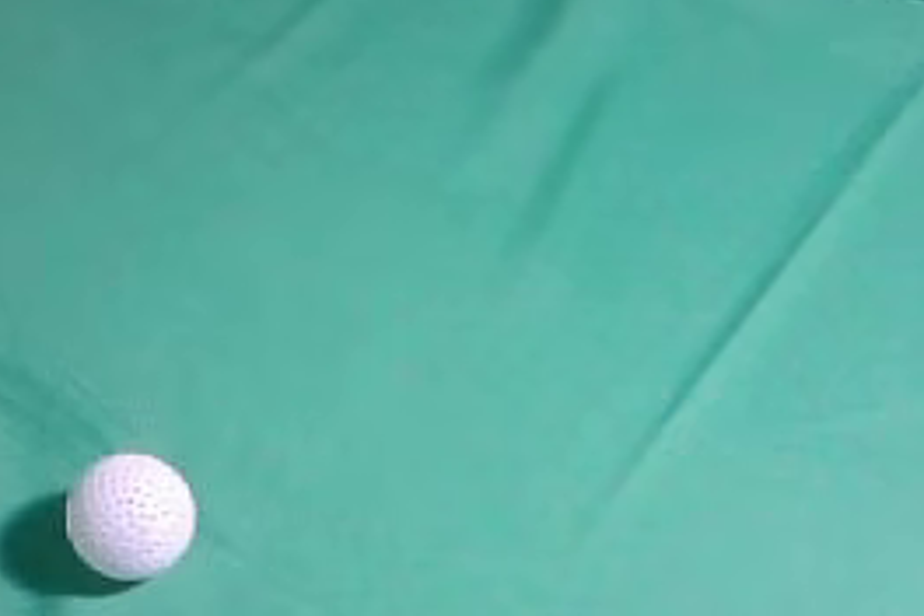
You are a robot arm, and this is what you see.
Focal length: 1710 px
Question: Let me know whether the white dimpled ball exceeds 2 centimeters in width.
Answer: Yes

